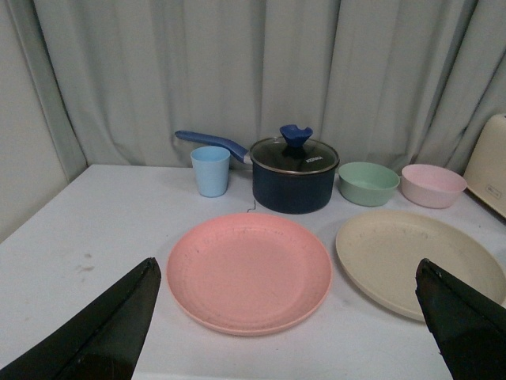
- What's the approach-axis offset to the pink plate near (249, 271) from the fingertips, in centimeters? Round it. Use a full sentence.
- Along where the gripper points, the separation between its tips and the pink plate near (249, 271) is 26cm.
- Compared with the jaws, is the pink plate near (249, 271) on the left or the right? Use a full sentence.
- To bring the tool in line with the pink plate near (249, 271), nudge it left.
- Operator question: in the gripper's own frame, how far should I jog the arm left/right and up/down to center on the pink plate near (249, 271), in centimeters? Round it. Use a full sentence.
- Aligning the claw with the pink plate near (249, 271) in the tool frame takes 1cm left and 26cm down.
